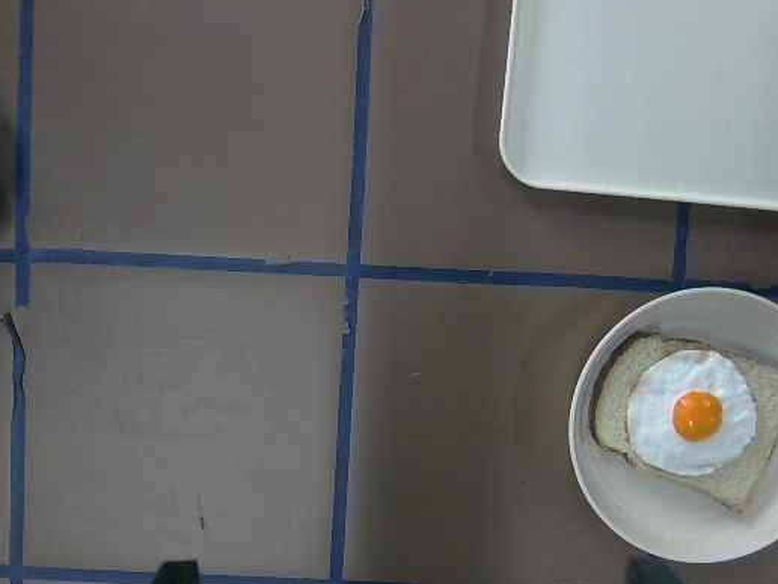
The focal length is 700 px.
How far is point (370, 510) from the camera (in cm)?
52.7
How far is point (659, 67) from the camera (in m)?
0.504
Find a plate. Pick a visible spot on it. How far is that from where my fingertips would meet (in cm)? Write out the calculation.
Where the fingertips would meet: at (406, 577), depth ≈ 16.0 cm
Plate: at (671, 521), depth ≈ 52.0 cm
Forward = object depth - fingertip depth = 52.0 - 16.0 = 36.0 cm
Right of the fingertips ≈ 22.5 cm
Down from the fingertips ≈ 8.9 cm
Distance = sqrt(forward^2 + right^2 + down^2) = sqrt(36.0^2 + 22.5^2 + 8.9^2) = 43.4 cm
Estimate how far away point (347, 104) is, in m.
0.504
